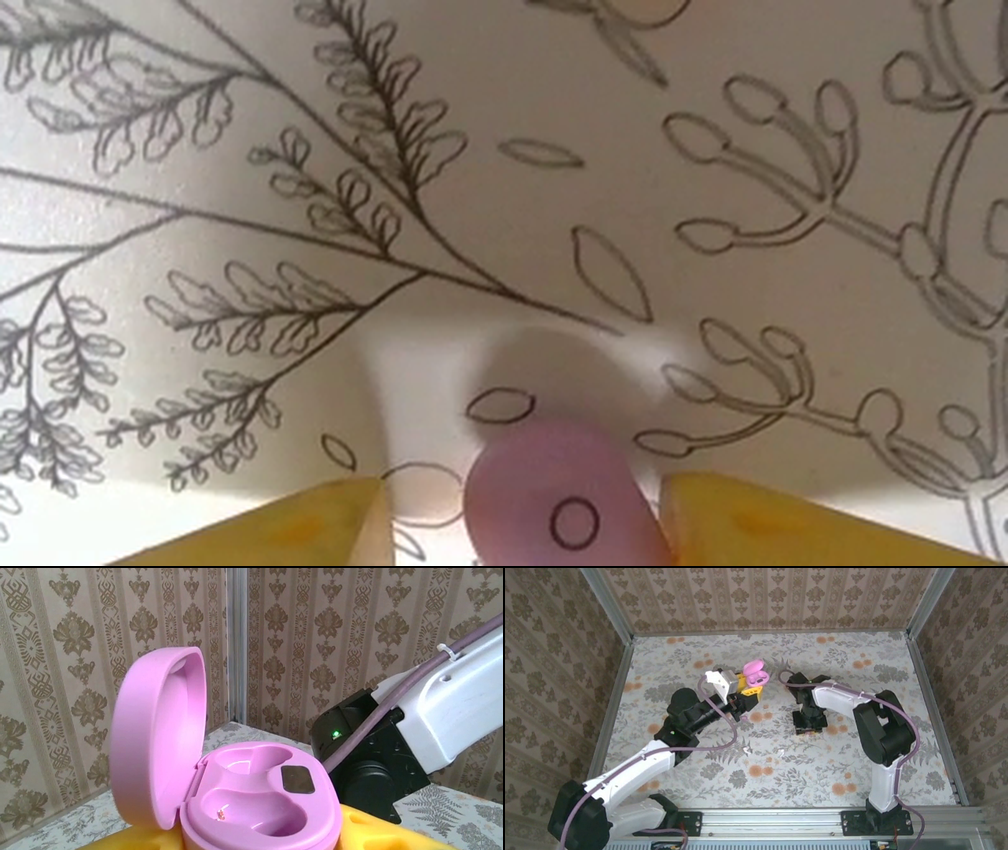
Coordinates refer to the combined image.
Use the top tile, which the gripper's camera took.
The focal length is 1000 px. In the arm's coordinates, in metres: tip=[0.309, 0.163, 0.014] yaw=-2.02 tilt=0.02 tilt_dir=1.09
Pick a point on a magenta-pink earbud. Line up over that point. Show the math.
Magenta-pink earbud: at (567, 539)
Going straight down, the gripper lands at: (528, 520)
Error right in the picture ≈ 0.004 m
Error up in the picture ≈ 0.002 m
Picture right, in the arm's axes = (cos(yaw), sin(yaw)) = (cos(-2.02), sin(-2.02)) = (-0.434, -0.901)
Picture up, in the arm's axes = (-sin(yaw), cos(yaw)) = (0.901, -0.434)
Move = error right × picture right + error up × picture up = 0.004 × (-0.434, -0.901) + 0.002 × (0.901, -0.434) = (0.000, -0.004) m
Goal = tip + move = (0.309, 0.163) + (0.000, -0.004) = (0.309, 0.159) m
Distance to move = √(0.000² + (-0.004)²) = 0.004 m
Lined up already (within 0.02 m)? 0.004 < 0.02, so yes
